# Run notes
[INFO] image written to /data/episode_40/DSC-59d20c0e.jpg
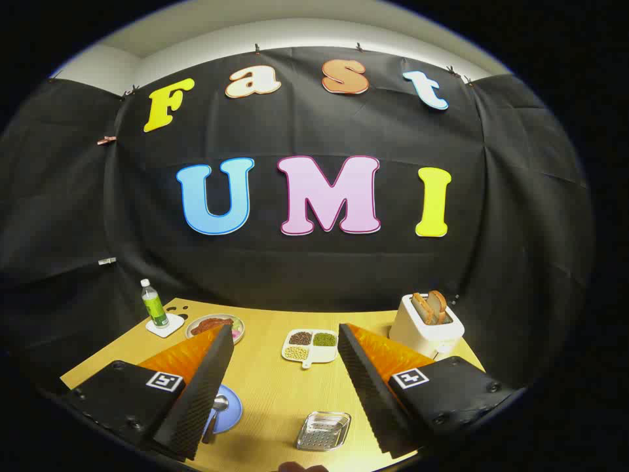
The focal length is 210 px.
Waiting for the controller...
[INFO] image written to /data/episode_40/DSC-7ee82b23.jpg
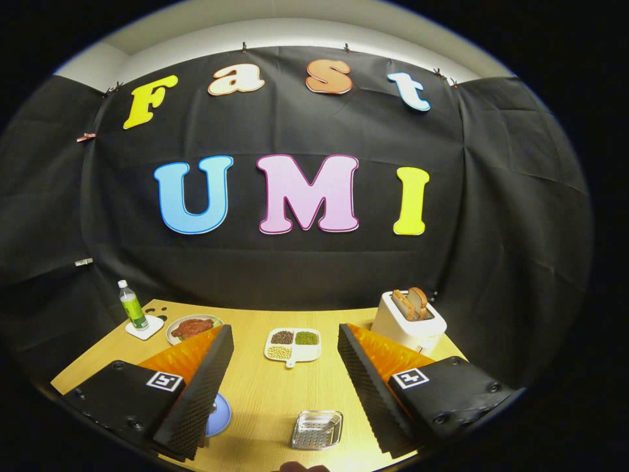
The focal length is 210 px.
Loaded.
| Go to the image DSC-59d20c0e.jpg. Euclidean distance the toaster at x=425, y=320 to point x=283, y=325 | 0.50 m. |
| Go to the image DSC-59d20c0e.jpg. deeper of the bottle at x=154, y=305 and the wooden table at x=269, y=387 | The bottle. |
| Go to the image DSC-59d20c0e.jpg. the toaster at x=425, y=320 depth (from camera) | 0.40 m. |
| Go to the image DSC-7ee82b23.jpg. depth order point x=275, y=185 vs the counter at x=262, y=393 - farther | Point x=275, y=185. |
